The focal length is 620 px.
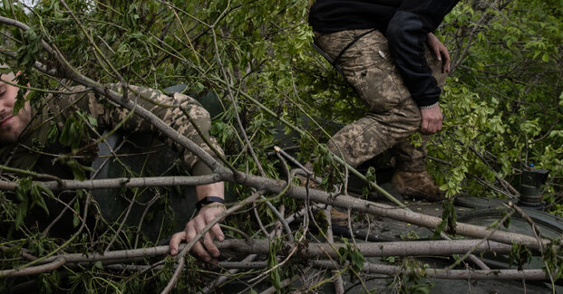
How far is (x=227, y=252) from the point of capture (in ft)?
7.68

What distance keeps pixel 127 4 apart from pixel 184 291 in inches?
78.1

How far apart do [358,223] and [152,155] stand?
1.04 metres

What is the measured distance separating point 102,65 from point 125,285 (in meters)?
0.76

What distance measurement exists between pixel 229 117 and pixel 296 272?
64 centimetres

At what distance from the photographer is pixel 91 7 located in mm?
3471

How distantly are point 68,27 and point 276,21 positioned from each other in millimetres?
1849

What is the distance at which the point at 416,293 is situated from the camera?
93.4 inches

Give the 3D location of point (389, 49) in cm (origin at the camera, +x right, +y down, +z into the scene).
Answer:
(60, -54, 342)

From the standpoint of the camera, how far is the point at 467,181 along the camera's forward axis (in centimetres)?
452

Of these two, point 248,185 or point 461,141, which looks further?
point 461,141

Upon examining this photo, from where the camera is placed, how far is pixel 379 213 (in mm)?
2027

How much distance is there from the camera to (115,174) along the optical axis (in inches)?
103

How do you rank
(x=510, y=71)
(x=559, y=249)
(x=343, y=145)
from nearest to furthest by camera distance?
(x=559, y=249), (x=343, y=145), (x=510, y=71)

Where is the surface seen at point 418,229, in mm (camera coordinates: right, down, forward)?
(679, 408, 3093)

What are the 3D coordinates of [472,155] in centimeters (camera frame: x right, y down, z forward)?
(123, 5, 401)

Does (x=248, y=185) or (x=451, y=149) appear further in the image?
(x=451, y=149)

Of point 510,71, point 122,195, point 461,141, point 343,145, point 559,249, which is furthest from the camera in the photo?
point 510,71

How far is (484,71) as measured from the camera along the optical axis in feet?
22.2

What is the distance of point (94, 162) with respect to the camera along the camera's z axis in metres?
2.60

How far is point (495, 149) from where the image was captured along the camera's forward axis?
447 centimetres

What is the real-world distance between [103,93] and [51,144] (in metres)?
0.88

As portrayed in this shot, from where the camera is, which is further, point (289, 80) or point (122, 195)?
point (289, 80)
